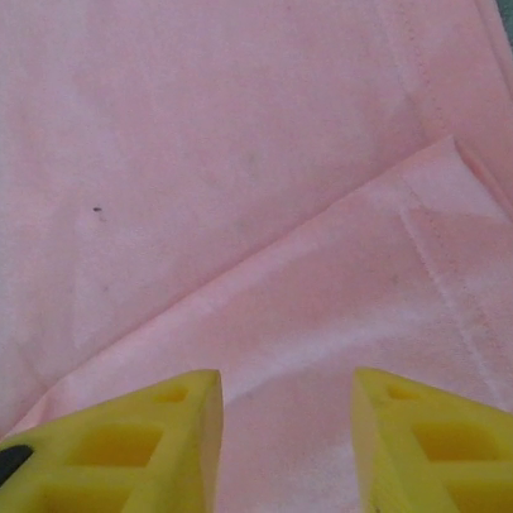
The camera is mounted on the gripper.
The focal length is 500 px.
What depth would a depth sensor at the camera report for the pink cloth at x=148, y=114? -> 161 millimeters.
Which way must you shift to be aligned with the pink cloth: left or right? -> Left.
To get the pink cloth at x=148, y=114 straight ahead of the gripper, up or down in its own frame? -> Up.
